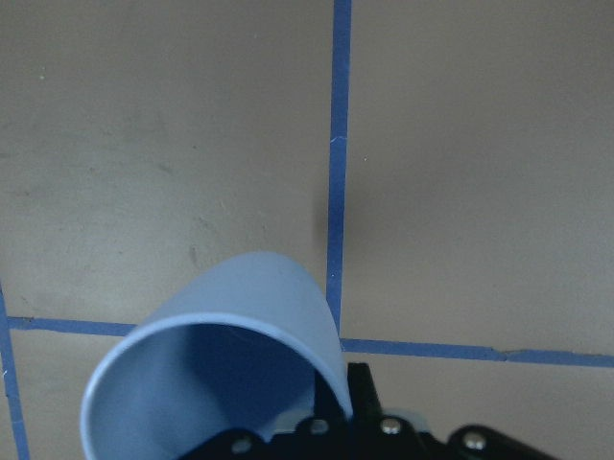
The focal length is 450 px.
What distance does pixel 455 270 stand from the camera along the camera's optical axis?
0.924 ft

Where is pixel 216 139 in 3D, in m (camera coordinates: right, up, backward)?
(-0.057, 0.056, -0.274)

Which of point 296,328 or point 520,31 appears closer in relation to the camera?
point 296,328

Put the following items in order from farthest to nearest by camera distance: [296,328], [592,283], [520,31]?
1. [592,283]
2. [520,31]
3. [296,328]

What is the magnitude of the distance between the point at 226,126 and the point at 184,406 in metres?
0.163

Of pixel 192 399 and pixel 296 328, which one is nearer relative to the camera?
pixel 296 328

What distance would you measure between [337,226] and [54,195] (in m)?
0.186

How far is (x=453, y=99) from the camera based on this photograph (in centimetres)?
25.6

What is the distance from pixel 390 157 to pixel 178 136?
13.0 centimetres

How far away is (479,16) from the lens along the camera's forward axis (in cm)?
24.5

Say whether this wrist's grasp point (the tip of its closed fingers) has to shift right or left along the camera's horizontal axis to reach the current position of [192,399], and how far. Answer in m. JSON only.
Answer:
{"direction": "left", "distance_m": 0.060}

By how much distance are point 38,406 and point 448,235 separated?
12.78 inches

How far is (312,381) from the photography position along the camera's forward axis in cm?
19.8

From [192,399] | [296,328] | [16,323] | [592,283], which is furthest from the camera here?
[16,323]

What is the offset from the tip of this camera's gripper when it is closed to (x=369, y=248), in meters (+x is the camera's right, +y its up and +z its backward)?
(0.027, 0.046, -0.123)

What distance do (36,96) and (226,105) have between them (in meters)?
0.121

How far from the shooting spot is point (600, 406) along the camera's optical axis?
297 mm

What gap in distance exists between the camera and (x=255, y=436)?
109 mm

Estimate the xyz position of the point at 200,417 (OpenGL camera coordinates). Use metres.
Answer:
(-0.044, -0.076, -0.180)

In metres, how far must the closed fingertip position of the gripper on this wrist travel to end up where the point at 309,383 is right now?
0.041

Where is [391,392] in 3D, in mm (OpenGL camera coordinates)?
(57, -112, -307)

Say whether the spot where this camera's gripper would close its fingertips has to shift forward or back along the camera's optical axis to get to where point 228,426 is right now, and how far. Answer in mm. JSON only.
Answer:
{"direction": "forward", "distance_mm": 22}

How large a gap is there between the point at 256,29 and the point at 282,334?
195mm

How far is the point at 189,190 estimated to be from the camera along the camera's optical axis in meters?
0.283

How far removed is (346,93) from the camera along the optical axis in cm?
26.1

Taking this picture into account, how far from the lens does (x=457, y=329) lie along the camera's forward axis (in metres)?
0.291

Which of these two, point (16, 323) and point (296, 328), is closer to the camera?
point (296, 328)
